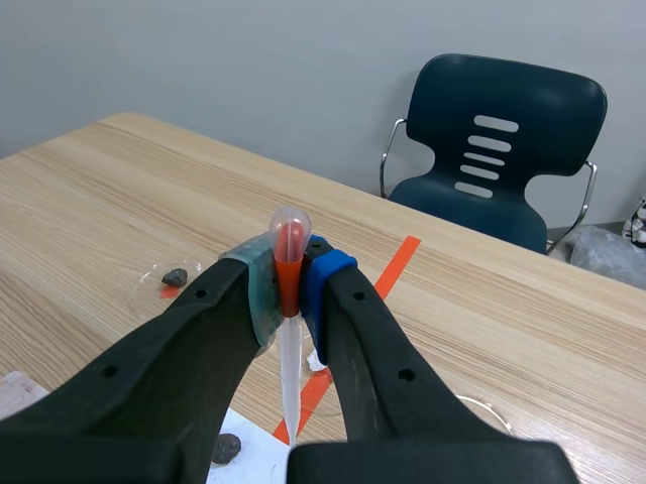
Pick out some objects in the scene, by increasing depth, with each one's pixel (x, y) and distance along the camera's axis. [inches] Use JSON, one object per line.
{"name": "dark gray stone", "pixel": [227, 446], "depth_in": 12.7}
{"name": "white paper sheet", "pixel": [261, 459], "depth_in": 12.9}
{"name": "clear petri dish", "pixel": [329, 405], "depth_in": 14.3}
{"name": "clear petri dish", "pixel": [483, 410], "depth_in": 14.4}
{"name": "red tape strip", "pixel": [316, 387], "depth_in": 14.8}
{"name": "clear petri dish", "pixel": [148, 297], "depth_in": 17.7}
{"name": "dark gray stone", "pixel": [178, 277], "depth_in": 18.1}
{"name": "dark green chair", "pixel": [492, 126], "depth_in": 39.1}
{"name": "clear plastic bag", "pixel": [607, 253], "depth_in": 55.6}

